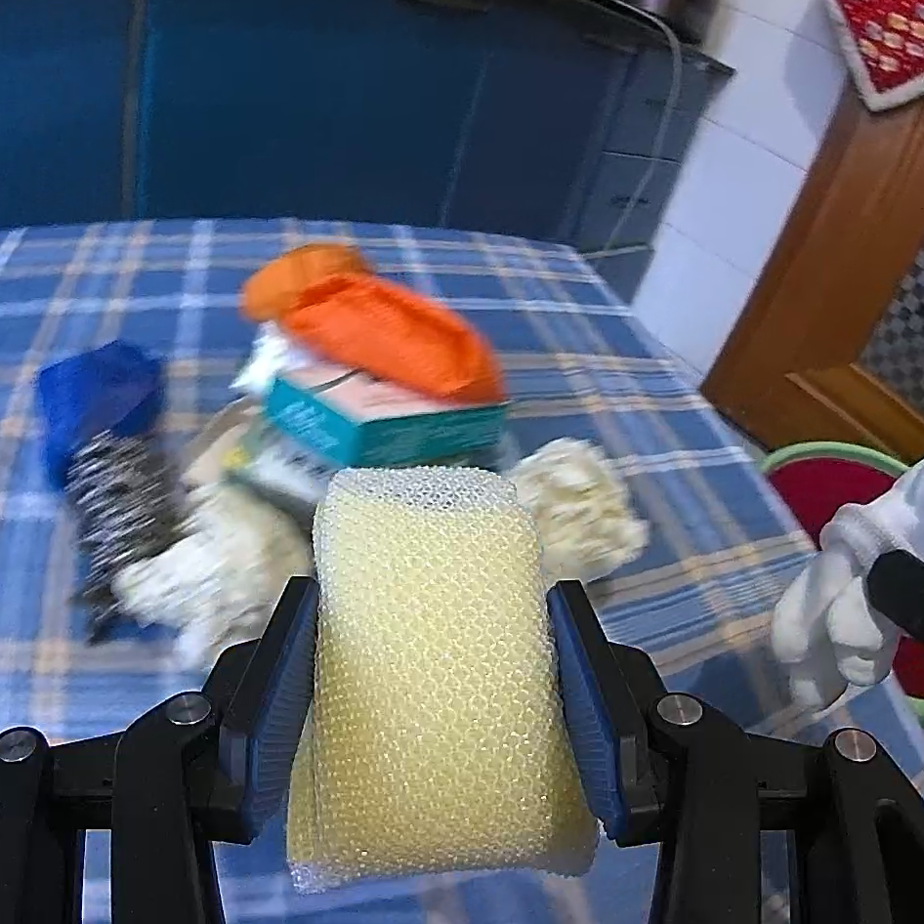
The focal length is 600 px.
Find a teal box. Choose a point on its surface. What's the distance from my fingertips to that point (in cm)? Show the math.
Where the fingertips would meet: at (439, 594), depth: about 13.1 cm
Teal box: at (354, 419), depth: about 18.7 cm
Forward = object depth - fingertip depth = 18.7 - 13.1 = 5.6 cm
Right of the fingertips: about -2.7 cm
Down from the fingertips: about -4.0 cm
Straight-line distance = sqrt(forward^2 + right^2 + down^2) = sqrt(5.6^2 + (-2.7)^2 + (-4.0)^2) = 7.4 cm
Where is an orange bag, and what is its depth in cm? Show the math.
Location: (369, 322)
Edges: (384, 379), (416, 293)
Size in the image = sqrt((416 - 384)^2 + (379 - 293)^2) = 92 px
Physical size: about 3.6 cm
Distance = focal length * physical size / size in the image = 600 * 3.6 / 92 = 23.5 cm
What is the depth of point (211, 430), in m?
0.227
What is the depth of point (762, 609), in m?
0.247
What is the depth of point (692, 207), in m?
1.315
